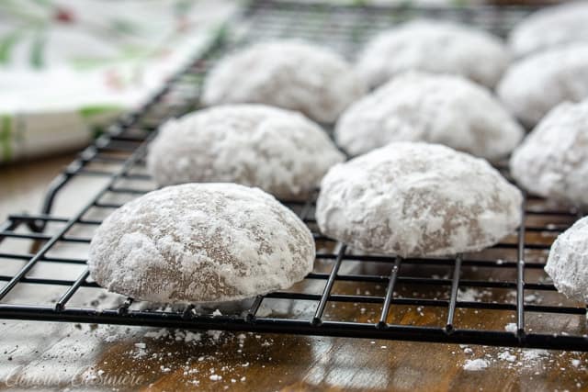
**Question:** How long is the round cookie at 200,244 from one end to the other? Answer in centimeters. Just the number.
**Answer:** 4.7

